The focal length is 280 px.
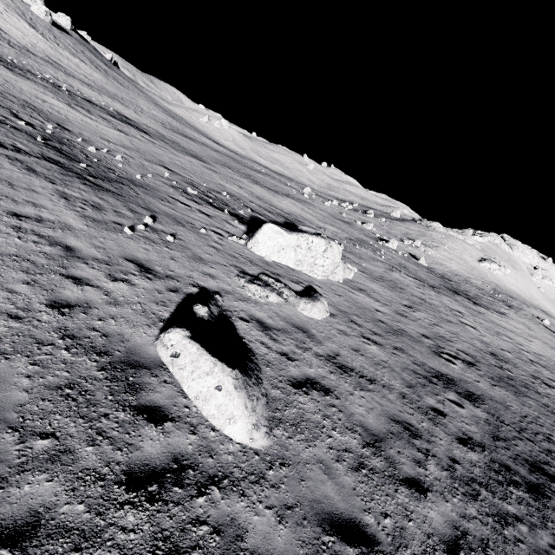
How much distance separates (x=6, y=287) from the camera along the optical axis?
226 inches

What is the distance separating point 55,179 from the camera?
10953 mm

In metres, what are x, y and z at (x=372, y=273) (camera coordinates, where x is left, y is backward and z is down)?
(-8.60, -25.12, -0.35)

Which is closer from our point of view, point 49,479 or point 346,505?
point 49,479

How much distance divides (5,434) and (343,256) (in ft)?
81.1

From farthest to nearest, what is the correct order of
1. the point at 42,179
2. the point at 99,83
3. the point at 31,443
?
the point at 99,83
the point at 42,179
the point at 31,443

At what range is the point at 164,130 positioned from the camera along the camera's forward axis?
1602 inches

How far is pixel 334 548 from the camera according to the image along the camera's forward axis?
14.1ft

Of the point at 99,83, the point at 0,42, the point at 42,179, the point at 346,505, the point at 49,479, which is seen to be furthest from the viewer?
the point at 99,83

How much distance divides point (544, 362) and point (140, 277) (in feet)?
104

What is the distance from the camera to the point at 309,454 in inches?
219

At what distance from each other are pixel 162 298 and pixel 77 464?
4.47 metres

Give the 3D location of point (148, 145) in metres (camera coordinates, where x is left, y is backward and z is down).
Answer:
(12.13, -26.14, -12.46)

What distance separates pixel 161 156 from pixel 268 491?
87.3 feet

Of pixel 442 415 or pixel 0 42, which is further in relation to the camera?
pixel 0 42

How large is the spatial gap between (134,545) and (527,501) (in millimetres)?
9915

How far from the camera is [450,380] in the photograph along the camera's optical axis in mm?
12406

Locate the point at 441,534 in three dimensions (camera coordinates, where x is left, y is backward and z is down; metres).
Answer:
(-3.18, -5.37, 4.98)

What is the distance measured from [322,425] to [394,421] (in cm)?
274

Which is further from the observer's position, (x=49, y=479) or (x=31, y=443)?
(x=31, y=443)

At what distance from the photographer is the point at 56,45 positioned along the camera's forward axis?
4925cm

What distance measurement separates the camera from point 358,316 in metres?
14.0

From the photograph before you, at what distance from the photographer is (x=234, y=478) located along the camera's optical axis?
4531mm
